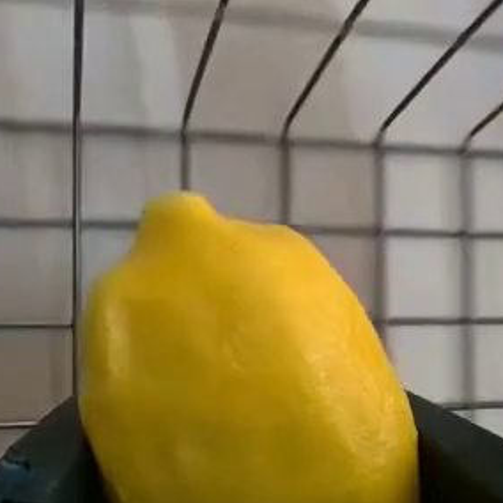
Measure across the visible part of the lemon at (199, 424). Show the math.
True span ~ 4.4 cm
Edges: (96, 457), (390, 366)
Span in the image = sqrt((390 - 96)**2 + (457 - 366)**2) = 308 px
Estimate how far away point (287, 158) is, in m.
0.144
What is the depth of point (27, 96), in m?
0.134
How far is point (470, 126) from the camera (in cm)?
15.4
